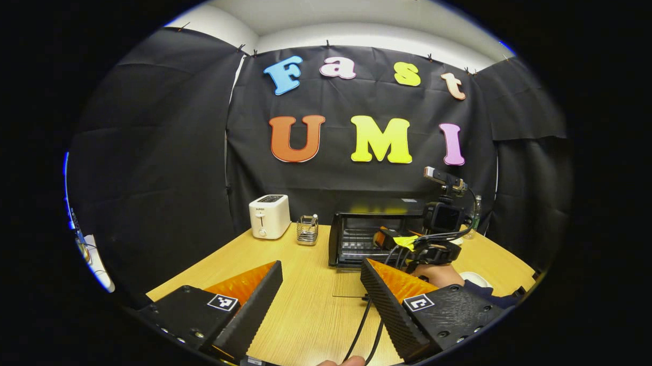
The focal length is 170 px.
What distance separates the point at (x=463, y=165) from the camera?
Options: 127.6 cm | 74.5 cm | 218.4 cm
74.5 cm
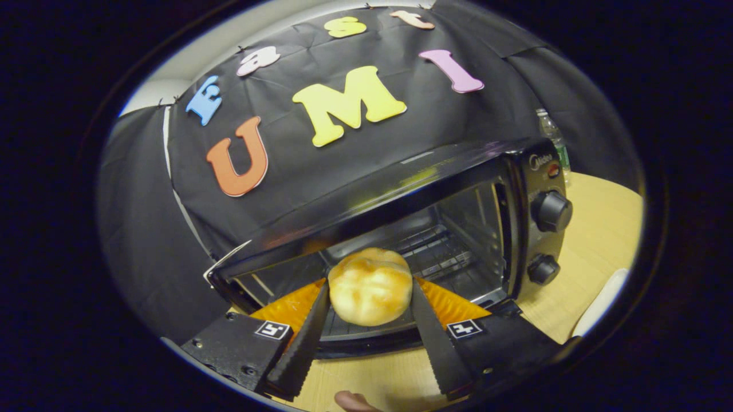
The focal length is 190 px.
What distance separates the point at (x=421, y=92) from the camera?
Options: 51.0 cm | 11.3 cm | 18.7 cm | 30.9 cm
51.0 cm
